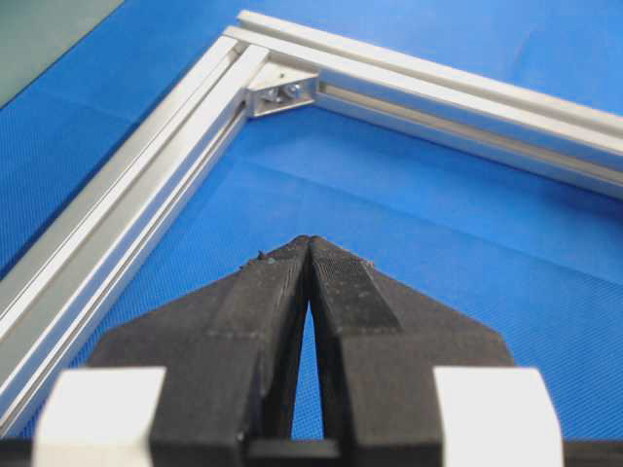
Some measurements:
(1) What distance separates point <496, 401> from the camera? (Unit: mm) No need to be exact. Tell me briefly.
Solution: Roughly 65 millimetres.
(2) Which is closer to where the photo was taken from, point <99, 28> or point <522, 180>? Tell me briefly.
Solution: Point <522, 180>, by the look of it.
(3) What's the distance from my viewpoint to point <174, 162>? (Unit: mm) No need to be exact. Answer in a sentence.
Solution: The camera is 276 millimetres from point <174, 162>.
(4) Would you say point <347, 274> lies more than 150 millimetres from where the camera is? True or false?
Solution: false
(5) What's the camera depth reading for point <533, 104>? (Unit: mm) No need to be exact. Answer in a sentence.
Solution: The camera is 300 millimetres from point <533, 104>.
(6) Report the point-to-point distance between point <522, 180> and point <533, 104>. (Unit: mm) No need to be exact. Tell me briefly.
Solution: About 38 millimetres.
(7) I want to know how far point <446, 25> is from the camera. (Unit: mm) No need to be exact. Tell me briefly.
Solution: 400 millimetres or so.
